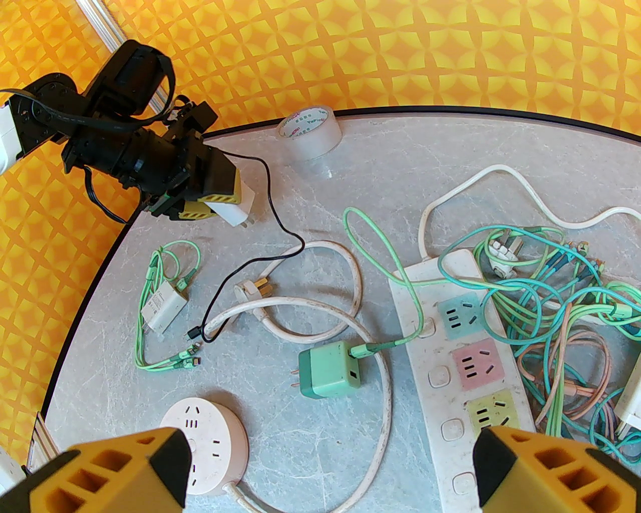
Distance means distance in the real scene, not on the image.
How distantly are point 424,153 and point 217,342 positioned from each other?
348mm

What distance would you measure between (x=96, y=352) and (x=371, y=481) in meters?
0.452

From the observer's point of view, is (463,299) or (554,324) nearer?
(554,324)

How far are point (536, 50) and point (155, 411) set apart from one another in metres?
0.671

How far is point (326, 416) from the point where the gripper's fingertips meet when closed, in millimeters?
198

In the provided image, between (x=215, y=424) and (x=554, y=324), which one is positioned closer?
(x=554, y=324)

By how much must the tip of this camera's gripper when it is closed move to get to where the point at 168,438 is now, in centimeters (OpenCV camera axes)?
(-4.4, -0.4, -1.4)

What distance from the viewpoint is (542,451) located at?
0.067 m

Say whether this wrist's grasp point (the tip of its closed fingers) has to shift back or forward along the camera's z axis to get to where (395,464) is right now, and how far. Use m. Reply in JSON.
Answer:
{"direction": "forward", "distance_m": 0.139}

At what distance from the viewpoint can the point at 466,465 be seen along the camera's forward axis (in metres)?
0.184

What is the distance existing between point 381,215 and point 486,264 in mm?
133

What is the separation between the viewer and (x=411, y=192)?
0.377m

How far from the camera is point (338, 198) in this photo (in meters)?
0.413

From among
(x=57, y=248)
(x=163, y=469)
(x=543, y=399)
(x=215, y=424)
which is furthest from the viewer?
(x=57, y=248)

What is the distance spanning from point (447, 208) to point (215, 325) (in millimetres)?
289

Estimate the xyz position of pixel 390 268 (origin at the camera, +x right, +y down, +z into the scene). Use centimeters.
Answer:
(6.9, -0.4, 33.1)

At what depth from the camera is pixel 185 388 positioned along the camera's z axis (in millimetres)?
338

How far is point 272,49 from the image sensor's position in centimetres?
47.0

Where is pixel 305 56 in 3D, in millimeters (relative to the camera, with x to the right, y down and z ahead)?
(-27, -358, 465)

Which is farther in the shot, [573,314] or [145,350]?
[145,350]

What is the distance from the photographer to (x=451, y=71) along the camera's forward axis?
1.289ft

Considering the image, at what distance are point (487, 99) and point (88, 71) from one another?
29.95 inches

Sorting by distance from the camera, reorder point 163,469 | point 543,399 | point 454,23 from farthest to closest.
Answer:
1. point 454,23
2. point 543,399
3. point 163,469

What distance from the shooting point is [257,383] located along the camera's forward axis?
0.312 meters

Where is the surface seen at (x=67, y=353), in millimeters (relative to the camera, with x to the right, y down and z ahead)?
(-476, 150, 469)

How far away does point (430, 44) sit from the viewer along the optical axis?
370 mm

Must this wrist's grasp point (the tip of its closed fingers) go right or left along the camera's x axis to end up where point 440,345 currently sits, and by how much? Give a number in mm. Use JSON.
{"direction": "right", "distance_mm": 88}
